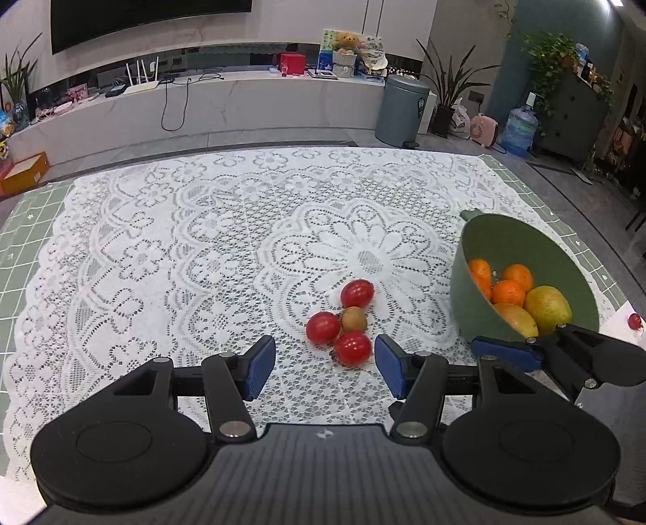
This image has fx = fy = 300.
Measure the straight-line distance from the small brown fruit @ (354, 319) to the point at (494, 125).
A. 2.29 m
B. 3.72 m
A
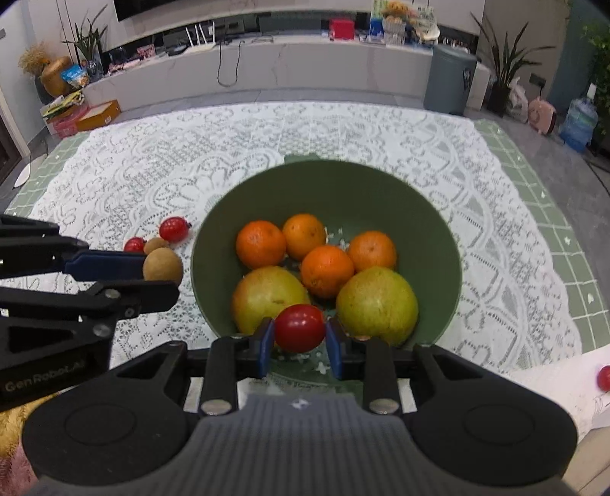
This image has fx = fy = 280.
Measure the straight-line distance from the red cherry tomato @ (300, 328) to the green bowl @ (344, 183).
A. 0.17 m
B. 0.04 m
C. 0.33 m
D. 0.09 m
A
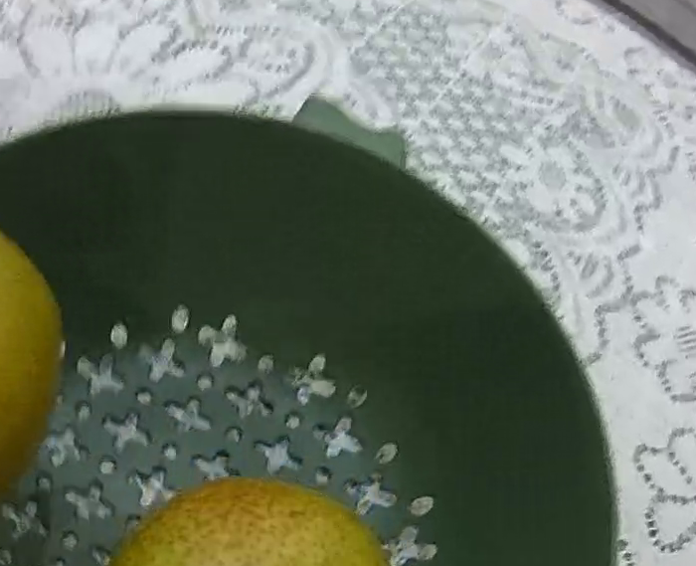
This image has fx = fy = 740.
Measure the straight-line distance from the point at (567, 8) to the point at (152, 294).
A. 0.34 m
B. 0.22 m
A
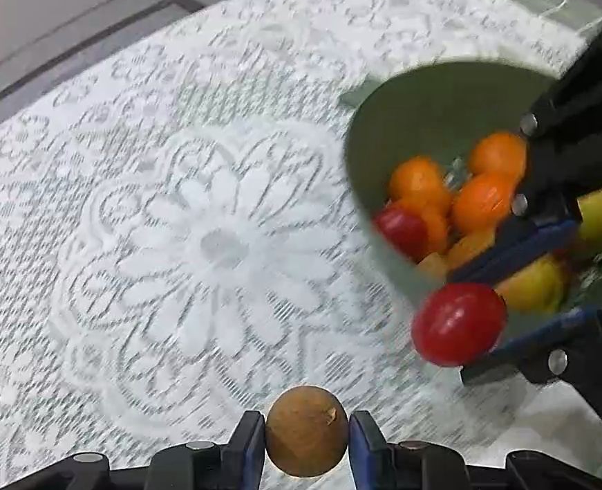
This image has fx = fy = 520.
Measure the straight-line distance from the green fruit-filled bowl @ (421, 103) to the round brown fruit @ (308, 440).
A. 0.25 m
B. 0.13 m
A
